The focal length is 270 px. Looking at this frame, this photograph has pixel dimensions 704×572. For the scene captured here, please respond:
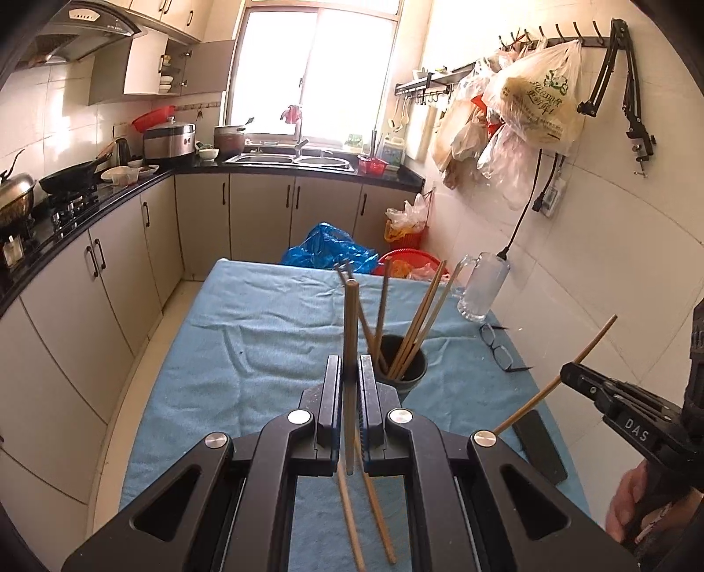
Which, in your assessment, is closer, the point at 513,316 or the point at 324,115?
the point at 513,316

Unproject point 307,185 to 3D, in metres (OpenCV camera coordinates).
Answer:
(-0.230, -0.585, 1.368)

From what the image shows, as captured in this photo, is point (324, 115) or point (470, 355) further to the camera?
point (324, 115)

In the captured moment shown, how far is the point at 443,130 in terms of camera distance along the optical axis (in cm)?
103.2

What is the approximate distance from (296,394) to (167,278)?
1428 millimetres

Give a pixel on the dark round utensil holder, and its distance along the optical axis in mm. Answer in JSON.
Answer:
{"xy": [416, 368], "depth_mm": 353}

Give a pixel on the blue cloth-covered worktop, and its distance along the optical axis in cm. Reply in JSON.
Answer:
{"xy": [264, 334], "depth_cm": 45.3}

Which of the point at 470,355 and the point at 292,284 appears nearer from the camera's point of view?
the point at 470,355

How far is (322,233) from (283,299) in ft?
1.732

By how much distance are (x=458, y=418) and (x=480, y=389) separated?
0.089 m

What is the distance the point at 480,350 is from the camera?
520mm

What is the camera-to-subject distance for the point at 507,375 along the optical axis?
471mm

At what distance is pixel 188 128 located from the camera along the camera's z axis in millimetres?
1128

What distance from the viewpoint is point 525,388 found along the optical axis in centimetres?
44.7

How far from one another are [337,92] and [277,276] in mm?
1700

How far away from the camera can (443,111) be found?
1090mm

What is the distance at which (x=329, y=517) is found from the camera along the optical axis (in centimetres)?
23.3

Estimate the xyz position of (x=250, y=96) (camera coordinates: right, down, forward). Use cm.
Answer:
(-72.6, -143.2, 148.7)

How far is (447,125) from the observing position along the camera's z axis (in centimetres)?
100.3
